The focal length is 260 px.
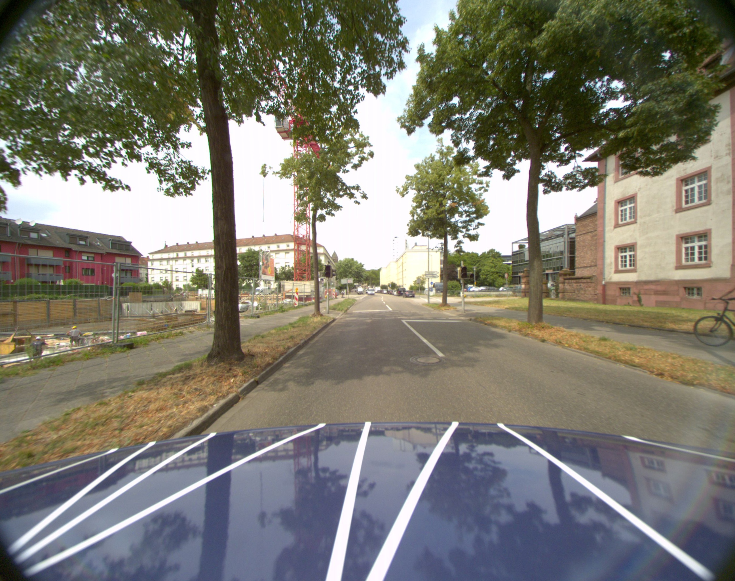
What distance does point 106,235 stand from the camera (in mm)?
54840

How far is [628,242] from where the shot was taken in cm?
1794

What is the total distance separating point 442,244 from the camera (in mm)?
20146

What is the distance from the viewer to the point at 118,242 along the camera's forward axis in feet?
174

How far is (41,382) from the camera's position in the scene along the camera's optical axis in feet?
14.4

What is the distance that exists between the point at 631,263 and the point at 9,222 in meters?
82.8

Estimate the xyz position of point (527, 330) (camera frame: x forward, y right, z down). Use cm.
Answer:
(887, 545, 126)

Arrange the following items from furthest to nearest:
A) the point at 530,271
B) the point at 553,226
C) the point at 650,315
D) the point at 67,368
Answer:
the point at 553,226 → the point at 650,315 → the point at 530,271 → the point at 67,368

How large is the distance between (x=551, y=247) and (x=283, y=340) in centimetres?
8252

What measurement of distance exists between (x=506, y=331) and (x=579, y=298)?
1788 cm

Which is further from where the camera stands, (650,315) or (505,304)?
(505,304)

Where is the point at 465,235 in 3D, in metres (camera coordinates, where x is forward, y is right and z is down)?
(20.96, 7.86, -4.73)

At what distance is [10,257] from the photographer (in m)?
38.0

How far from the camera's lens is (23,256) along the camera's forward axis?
4089cm

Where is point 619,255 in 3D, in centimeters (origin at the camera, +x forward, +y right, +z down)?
(1879, 1821, -276)

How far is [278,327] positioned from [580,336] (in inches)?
415

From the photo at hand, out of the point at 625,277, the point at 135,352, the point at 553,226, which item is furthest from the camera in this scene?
the point at 553,226

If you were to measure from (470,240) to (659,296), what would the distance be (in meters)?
12.1

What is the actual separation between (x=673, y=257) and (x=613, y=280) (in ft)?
12.9

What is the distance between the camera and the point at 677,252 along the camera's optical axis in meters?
15.1

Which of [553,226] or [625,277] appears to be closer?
[625,277]

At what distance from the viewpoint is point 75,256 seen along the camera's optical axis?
45992 millimetres

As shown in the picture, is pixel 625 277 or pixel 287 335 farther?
pixel 625 277
